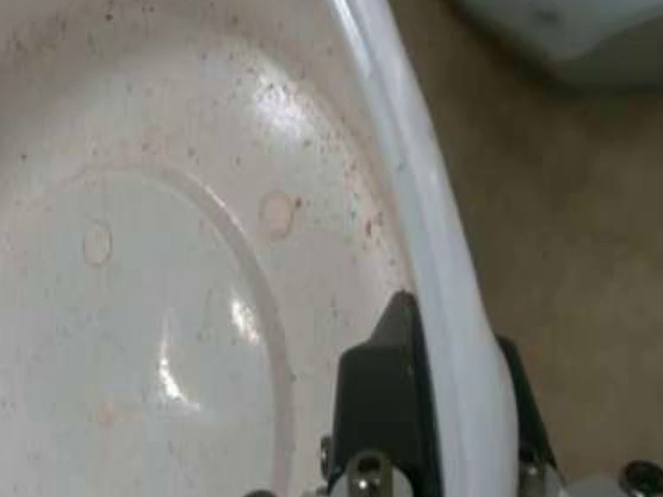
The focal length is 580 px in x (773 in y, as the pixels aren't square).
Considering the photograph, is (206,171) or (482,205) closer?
(206,171)

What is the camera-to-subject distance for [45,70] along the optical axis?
0.195 m

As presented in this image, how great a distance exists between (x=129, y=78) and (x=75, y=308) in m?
0.058

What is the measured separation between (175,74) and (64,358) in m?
0.078

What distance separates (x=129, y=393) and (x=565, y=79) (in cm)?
55.2

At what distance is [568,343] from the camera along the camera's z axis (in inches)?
26.44

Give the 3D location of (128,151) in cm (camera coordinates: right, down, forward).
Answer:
(-6.5, -2.3, 19.2)

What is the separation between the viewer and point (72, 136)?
0.198 meters

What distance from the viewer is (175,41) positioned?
7.22 inches

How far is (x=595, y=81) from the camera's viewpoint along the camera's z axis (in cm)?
59.9

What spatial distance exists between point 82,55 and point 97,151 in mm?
23

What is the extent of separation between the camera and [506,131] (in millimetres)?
702

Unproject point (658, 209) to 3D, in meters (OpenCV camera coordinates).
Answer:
(0.366, -0.032, 0.628)

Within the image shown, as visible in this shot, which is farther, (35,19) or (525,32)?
(525,32)

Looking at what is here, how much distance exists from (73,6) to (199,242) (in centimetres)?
6.7

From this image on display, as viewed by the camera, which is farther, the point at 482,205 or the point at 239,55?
the point at 482,205

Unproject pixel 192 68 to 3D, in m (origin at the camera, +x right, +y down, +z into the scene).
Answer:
(-0.042, -0.041, 0.184)

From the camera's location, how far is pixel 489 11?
1.903 ft

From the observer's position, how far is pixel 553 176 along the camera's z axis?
678 mm

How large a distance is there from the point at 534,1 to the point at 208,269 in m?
0.431

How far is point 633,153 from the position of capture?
64.0cm
